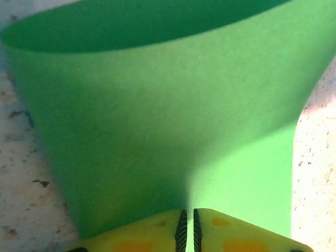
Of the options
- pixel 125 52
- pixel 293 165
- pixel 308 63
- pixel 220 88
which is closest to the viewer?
pixel 125 52

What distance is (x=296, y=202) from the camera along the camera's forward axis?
15.5cm

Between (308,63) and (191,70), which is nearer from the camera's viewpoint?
(191,70)

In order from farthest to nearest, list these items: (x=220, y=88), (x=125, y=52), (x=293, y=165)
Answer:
(x=293, y=165) → (x=220, y=88) → (x=125, y=52)

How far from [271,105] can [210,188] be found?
0.131ft

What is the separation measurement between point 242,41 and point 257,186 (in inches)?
2.70

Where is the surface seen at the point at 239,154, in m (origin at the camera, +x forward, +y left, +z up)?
(0.101, -0.028, -0.011)

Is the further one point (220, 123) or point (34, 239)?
point (220, 123)

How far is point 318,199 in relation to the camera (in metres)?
0.18

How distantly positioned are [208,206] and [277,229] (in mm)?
73

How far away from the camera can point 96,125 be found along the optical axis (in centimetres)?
6.1

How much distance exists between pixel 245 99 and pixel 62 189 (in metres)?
0.06

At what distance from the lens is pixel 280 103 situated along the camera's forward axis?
104mm

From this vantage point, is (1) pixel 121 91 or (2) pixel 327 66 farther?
(2) pixel 327 66

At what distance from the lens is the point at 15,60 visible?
0.161ft

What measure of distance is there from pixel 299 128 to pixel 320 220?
116mm

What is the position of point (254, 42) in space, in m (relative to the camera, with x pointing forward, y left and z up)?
(0.083, -0.028, 0.027)

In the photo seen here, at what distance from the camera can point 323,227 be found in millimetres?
209

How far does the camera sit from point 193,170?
0.287ft

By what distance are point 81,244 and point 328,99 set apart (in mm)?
135

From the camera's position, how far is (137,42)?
61mm

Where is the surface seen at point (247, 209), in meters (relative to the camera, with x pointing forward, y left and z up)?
(0.120, -0.037, -0.039)

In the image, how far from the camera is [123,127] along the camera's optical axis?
0.07 metres
